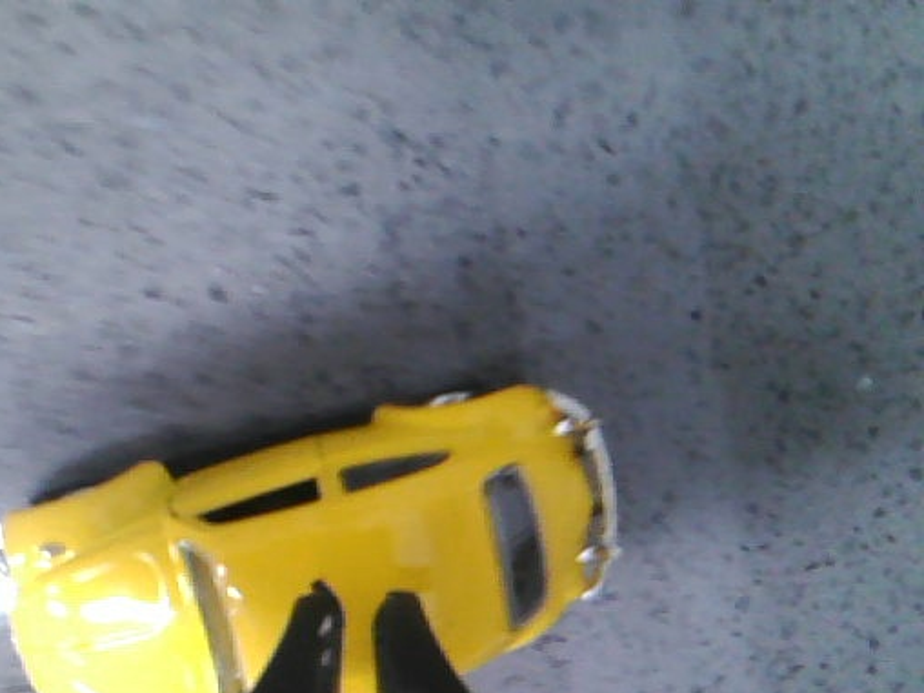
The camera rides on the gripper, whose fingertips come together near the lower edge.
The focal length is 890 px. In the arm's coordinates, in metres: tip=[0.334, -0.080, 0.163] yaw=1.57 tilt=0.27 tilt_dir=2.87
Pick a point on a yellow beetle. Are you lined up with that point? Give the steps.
Yellow beetle: at (157, 582)
Spot straight below the gripper: (329, 552)
Offset right in the picture: about -0.028 m
Offset up in the picture: about 0.005 m, after correcting for the viewing angle (in raw pixels, the point is below the landing spot)
Picture right, in the arm's axes = (cos(yaw), sin(yaw)) = (cos(1.57), sin(1.57)) = (0.001, 1.000)
Picture up, in the arm's axes = (-sin(yaw), cos(yaw)) = (-1.000, 0.001)
Move = offset right * picture right + offset up * picture up = -0.028 * (0.001, 1.000) + 0.005 * (-1.000, 0.001) = (-0.005, -0.028) m
Target = tip + move = (0.334, -0.080) + (-0.005, -0.028) = (0.329, -0.108) m
Length of the move = sqrt((-0.005)^2 + (-0.028)^2) = 0.028 m
Lined up (within 0.02 m)? 0.028 >= 0.02, so no
